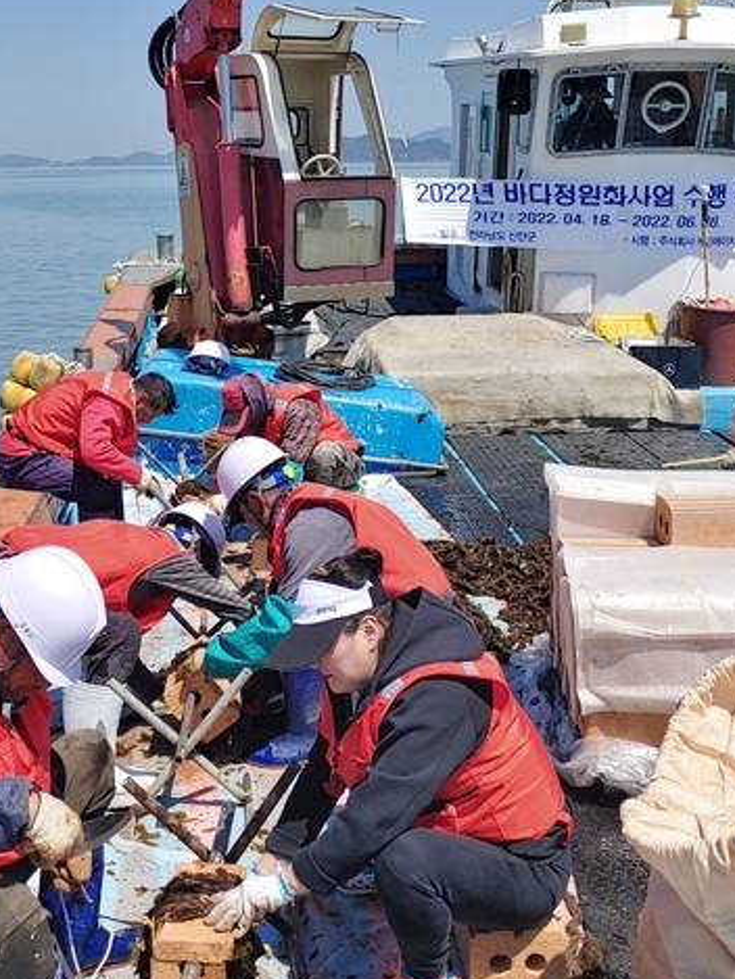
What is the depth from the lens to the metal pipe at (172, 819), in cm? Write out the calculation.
Edges: (124, 780), (214, 860)
True size across the line of sight ≈ 32.9 cm
Size in the image = √((214 - 124)² + (860 - 780)²) = 120 px
Focal length ≈ 1150 px
Distance from the camera = focal length × true size / size in the image = 1150 × 32.9 / 120 = 315.3 cm
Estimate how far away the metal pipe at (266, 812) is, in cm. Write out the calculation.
Edges: (297, 763), (226, 863)
True size across the line of sight ≈ 34.3 cm
Size in the image = √((297 - 226)² + (863 - 763)²) = 123 px
Distance from the camera = focal length × true size / size in the image = 1150 × 34.3 / 123 = 320.7 cm
